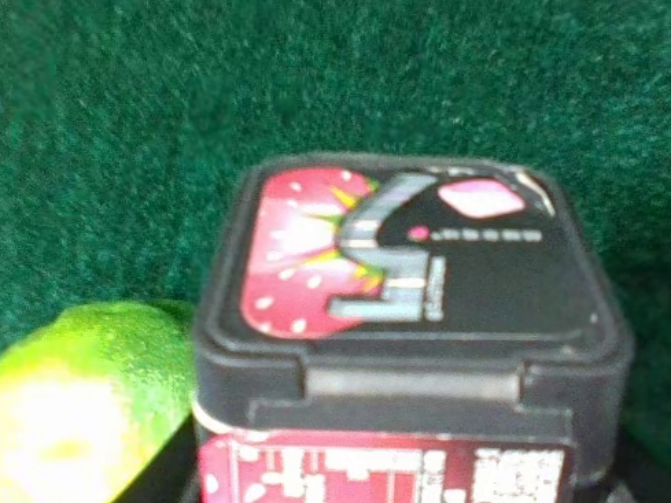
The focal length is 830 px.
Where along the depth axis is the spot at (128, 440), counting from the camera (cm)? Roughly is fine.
19 cm

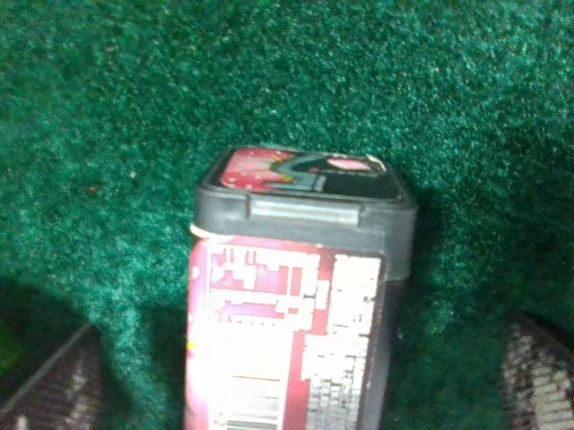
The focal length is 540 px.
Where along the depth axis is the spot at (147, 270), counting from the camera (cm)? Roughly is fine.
14 cm

